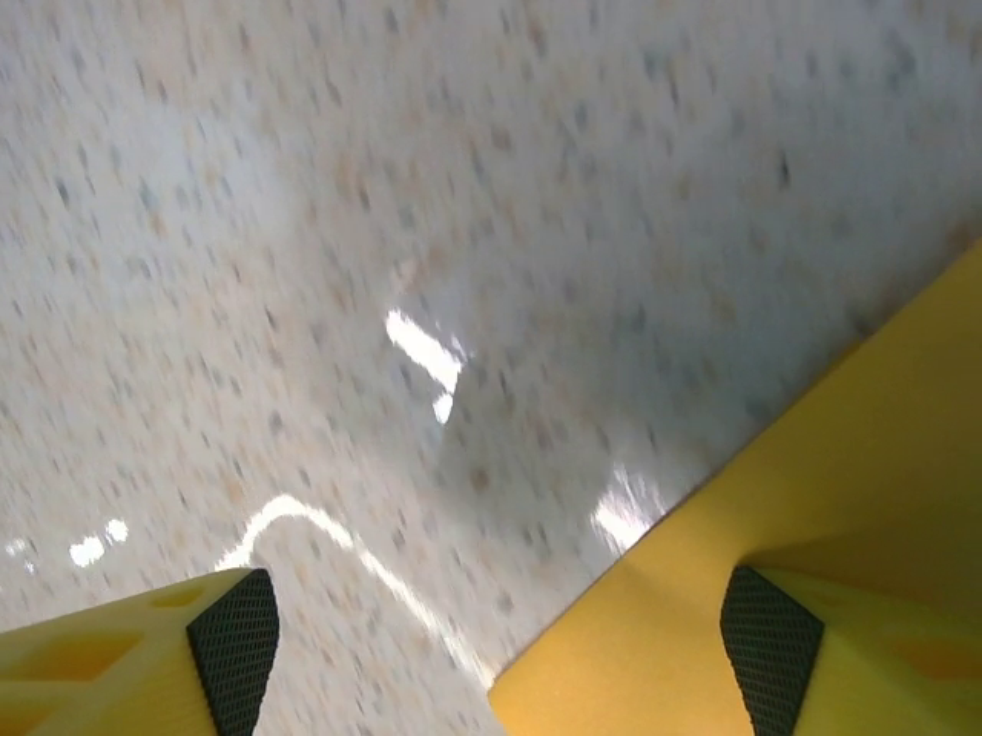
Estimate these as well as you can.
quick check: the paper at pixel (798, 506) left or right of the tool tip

I'm going with right.

